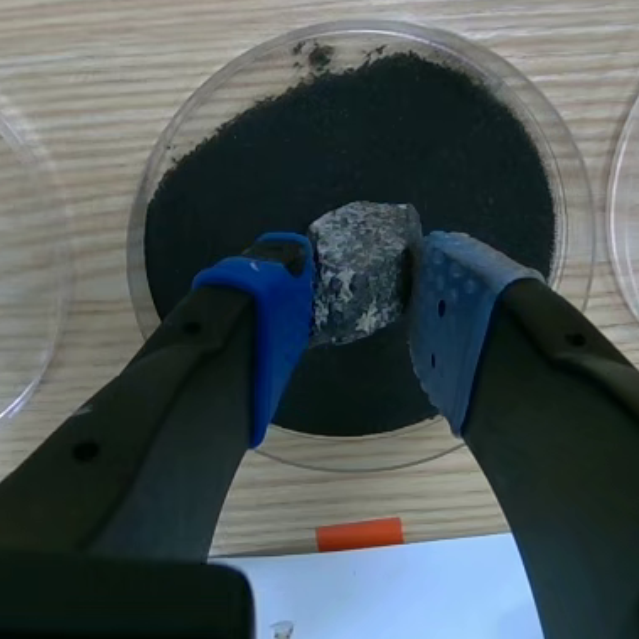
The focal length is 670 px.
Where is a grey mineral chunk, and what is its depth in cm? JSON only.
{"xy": [359, 270], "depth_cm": 14.4}
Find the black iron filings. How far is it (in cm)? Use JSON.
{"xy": [349, 166], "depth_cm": 13.6}
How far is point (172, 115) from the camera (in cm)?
13.4
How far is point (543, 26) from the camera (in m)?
0.133
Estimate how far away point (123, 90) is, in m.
0.132
